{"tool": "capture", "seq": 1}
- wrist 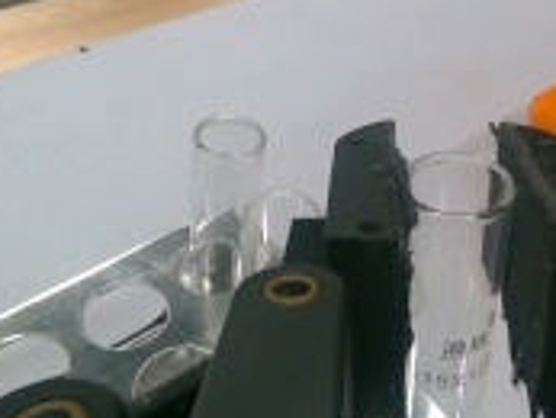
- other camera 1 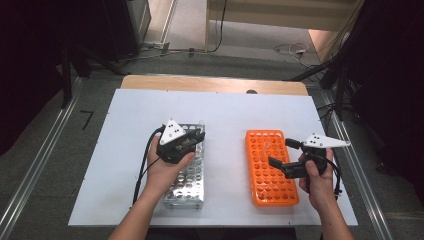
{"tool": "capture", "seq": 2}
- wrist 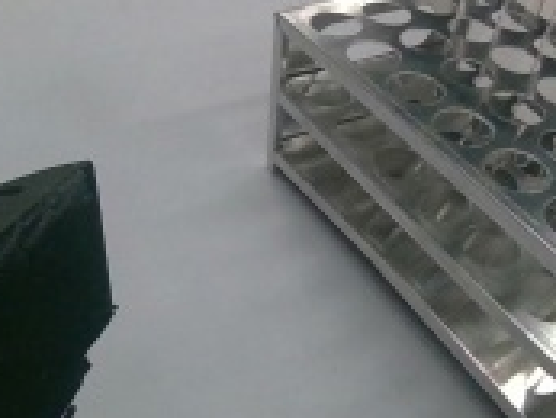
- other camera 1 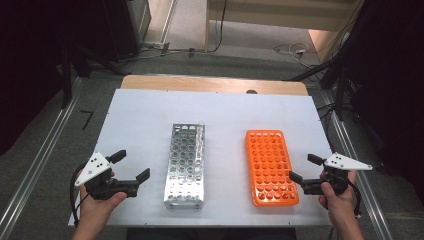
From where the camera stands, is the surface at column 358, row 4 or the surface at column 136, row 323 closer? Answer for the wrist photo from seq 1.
The surface at column 136, row 323
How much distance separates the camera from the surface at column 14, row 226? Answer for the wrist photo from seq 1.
28.3 cm
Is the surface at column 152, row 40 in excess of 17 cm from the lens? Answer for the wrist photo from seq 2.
Yes
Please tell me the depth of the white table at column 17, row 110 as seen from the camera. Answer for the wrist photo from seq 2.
31.7 cm
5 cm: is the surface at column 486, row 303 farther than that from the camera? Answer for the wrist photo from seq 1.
Yes
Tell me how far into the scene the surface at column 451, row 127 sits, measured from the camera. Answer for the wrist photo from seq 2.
20.4 cm
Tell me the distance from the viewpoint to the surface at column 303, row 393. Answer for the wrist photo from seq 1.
6.0 cm
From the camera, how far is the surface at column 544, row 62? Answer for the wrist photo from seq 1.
37.9 cm
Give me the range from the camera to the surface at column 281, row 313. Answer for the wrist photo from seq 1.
7.1 cm
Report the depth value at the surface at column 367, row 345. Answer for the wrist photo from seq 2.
23.2 cm
